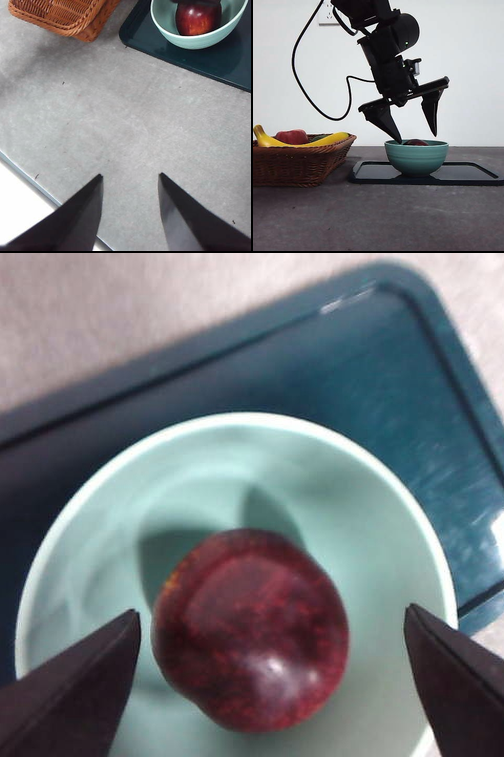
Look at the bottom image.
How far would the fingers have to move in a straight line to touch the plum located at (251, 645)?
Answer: The gap from the gripper tips to the plum located at (251, 645) is around 0.012 m.
